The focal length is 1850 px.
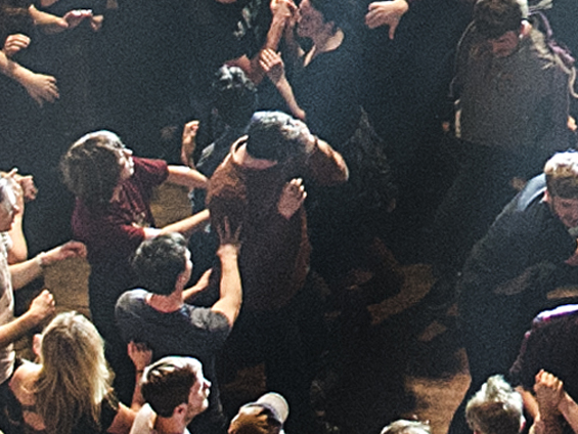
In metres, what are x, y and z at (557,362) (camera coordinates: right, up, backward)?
(0.98, -0.54, -7.01)

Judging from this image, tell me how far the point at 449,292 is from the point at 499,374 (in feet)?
1.88

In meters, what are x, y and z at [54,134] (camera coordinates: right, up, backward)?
(-1.03, 0.37, -8.15)

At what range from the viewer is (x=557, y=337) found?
7.02 m

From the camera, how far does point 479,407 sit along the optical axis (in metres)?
6.97

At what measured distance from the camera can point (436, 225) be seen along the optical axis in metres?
7.82

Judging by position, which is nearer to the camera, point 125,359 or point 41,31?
point 125,359

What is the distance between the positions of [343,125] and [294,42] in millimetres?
547

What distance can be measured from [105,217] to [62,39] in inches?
52.1

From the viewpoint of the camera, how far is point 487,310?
7431 mm

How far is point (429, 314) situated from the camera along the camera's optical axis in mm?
7658

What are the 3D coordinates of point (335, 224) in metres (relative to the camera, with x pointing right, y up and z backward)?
(0.19, -0.03, -7.70)

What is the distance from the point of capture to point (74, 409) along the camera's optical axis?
709 centimetres

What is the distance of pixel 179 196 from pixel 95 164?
44cm

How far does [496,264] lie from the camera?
747 centimetres

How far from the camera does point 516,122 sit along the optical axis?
781 cm

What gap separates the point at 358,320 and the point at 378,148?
796mm

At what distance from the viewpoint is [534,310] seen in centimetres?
736

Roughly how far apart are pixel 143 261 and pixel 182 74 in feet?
4.82
